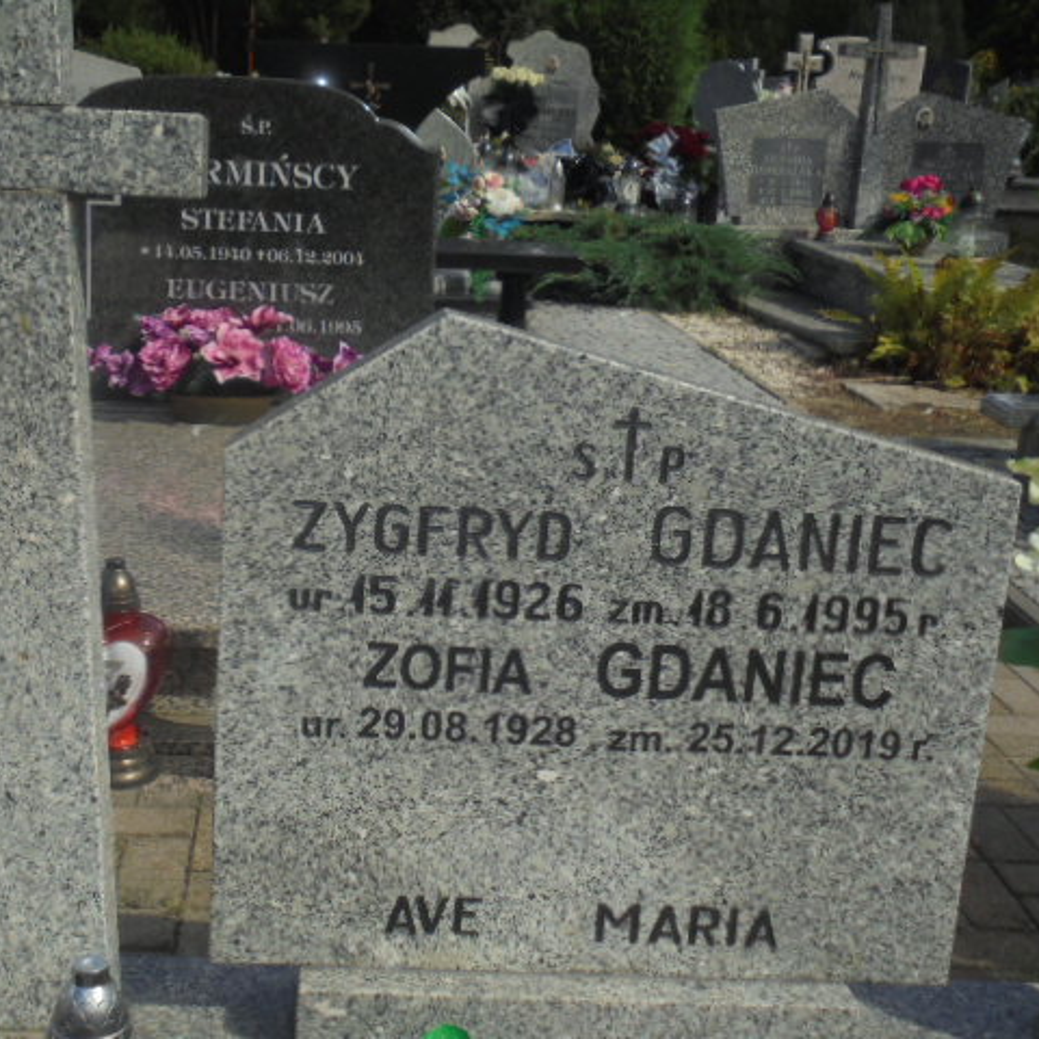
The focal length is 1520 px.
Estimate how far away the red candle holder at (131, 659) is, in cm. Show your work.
Endpoints: (121, 557), (133, 787)
Real span ≈ 38.3 cm
Span in the image = √((133 − 121)² + (787 − 557)²) = 230 px
Distance from the camera = focal length × real span / span in the image = 1520 × 38.3 / 230 = 253.1 cm
